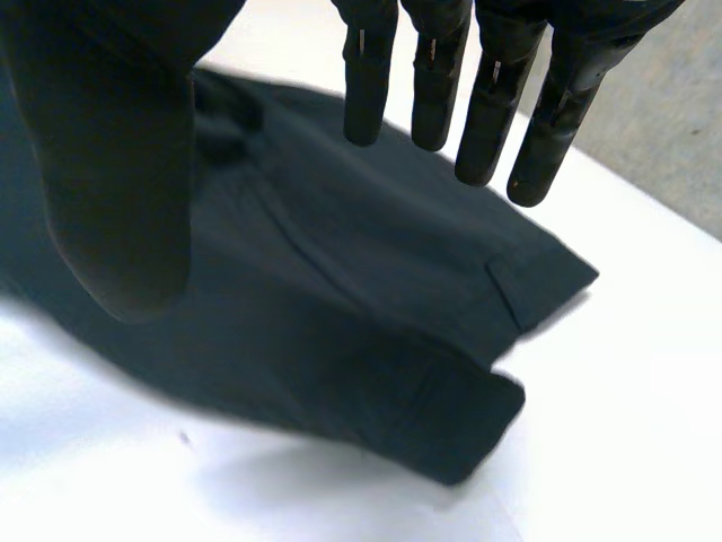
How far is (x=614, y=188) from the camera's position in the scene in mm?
651

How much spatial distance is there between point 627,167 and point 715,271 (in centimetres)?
22.8

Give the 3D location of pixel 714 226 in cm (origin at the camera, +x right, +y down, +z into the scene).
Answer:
(47.9, -5.5, 58.9)

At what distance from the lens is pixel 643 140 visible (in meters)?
0.661

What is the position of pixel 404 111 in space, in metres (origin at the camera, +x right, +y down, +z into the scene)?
(0.076, -0.251, 0.714)

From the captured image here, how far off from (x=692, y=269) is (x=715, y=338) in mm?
114

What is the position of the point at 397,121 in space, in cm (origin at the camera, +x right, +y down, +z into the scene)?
(6.3, -22.6, 68.9)

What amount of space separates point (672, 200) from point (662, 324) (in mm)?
283

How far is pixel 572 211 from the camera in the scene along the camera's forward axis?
58.0 centimetres

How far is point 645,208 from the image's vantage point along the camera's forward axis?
0.619 meters

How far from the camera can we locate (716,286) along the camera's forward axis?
0.503 metres

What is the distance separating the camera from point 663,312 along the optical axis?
0.457 m

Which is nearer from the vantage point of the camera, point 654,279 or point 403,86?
point 654,279

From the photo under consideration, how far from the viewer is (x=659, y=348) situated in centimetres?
41.8

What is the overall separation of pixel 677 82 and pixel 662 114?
0.141 ft

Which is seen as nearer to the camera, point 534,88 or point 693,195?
point 693,195

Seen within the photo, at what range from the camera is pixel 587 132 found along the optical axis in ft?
2.433

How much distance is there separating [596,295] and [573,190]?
0.219m

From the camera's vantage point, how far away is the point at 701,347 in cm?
42.7

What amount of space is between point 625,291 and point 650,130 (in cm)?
32.5
